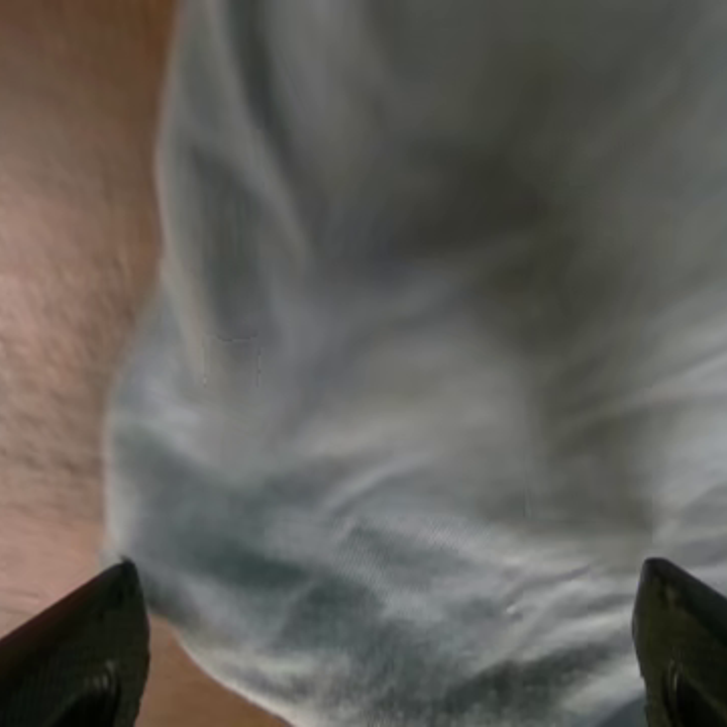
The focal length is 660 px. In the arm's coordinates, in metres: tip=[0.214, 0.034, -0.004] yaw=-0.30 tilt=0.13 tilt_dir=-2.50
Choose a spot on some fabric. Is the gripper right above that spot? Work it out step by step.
Fabric: at (592, 316)
Spot straight below the gripper: (392, 565)
Offset right in the image ≈ 0.023 m
Offset up in the image ≈ 0.044 m
Image right, in the arm's axes = (cos(yaw), sin(yaw)) = (cos(-0.30), sin(-0.30)) = (0.955, -0.296)
Image up, in the arm's axes = (-sin(yaw), cos(yaw)) = (0.296, 0.955)
Move = offset right × image right + offset up × image up = 0.023 × (0.955, -0.296) + 0.044 × (0.296, 0.955) = (0.035, 0.035) m
New position = tip + move = (0.214, 0.034) + (0.035, 0.035) = (0.249, 0.069) m
Length of the move = √(0.035² + 0.035²) = 0.049 m
Lined up (within 0.02 m)? 0.049 ≥ 0.02, so no
